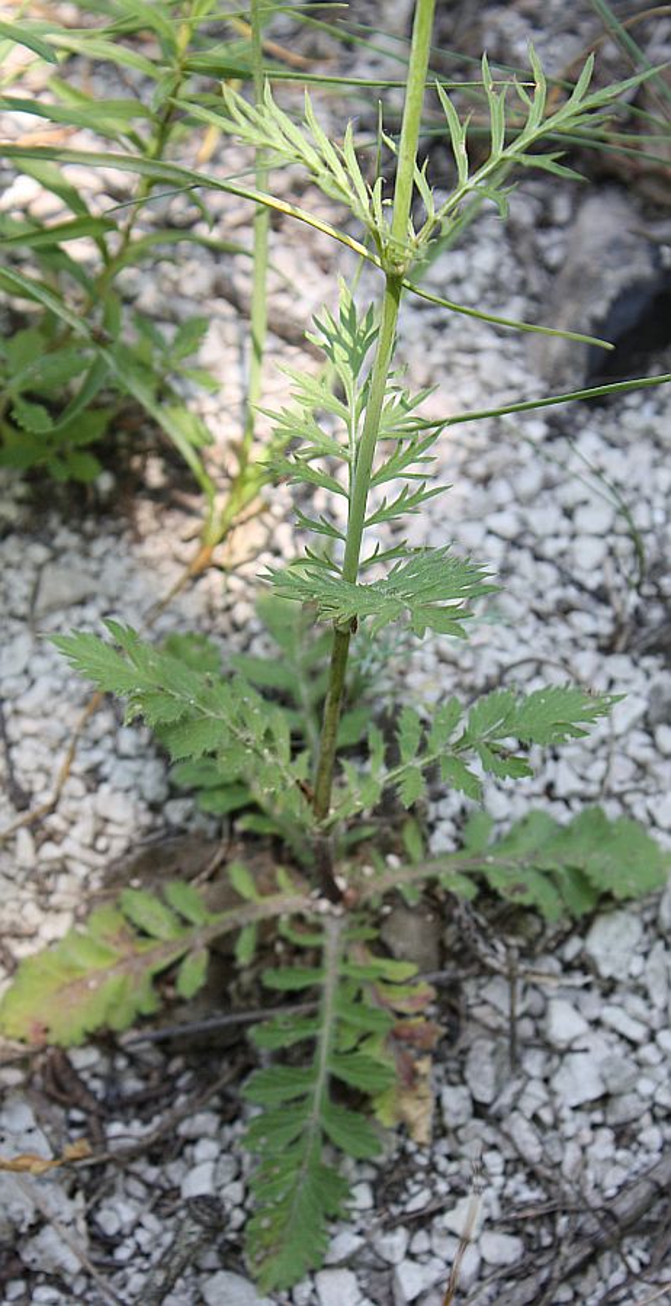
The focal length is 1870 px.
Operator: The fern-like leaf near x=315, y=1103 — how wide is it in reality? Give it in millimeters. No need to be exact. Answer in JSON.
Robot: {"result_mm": 43}
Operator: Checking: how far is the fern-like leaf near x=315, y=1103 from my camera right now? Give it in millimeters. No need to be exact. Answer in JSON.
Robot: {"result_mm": 612}
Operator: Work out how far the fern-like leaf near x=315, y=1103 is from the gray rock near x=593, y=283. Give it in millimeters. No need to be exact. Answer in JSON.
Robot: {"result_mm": 346}
